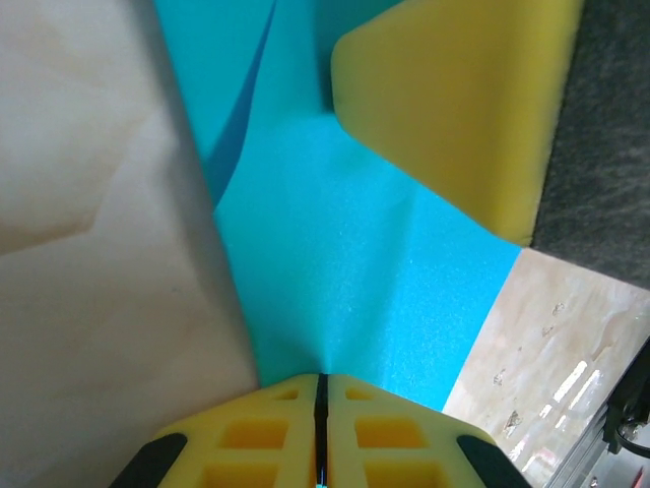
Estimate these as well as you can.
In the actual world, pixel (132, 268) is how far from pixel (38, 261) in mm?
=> 12 mm.
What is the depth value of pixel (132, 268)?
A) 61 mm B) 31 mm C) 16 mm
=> A)
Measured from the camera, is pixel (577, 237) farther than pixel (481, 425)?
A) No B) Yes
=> A)
